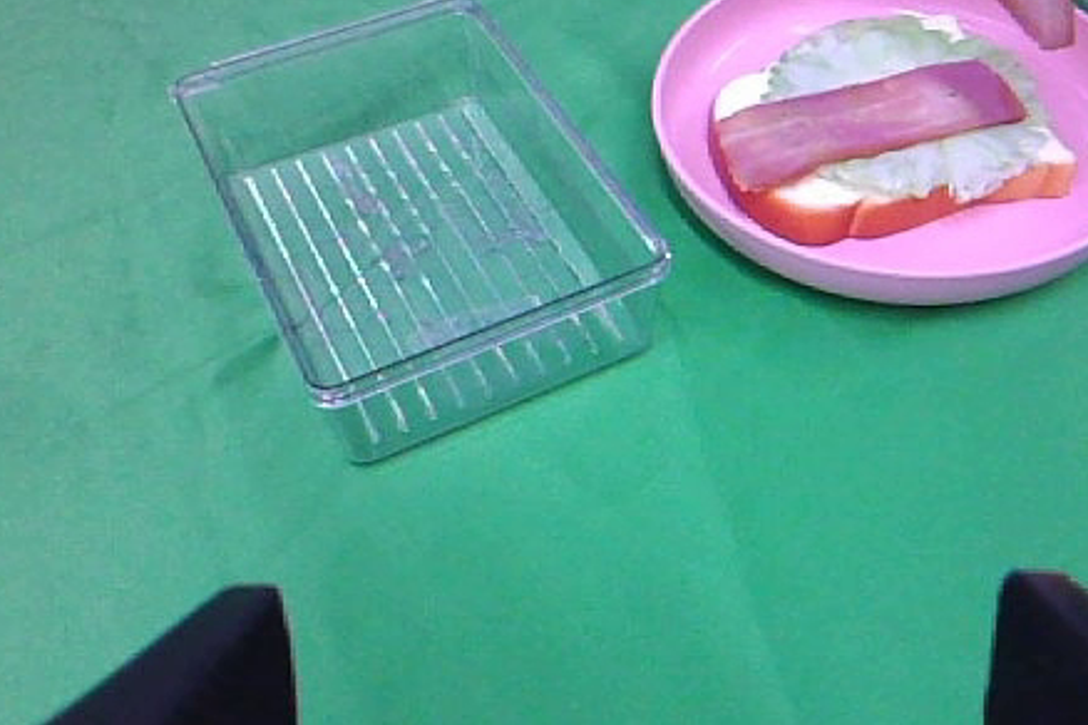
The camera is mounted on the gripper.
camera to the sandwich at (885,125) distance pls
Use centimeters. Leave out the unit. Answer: 50.3
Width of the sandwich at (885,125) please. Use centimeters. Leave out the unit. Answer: 14.2
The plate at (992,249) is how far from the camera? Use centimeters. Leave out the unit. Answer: 49.4
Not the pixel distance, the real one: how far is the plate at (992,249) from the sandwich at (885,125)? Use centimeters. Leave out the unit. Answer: 6.7
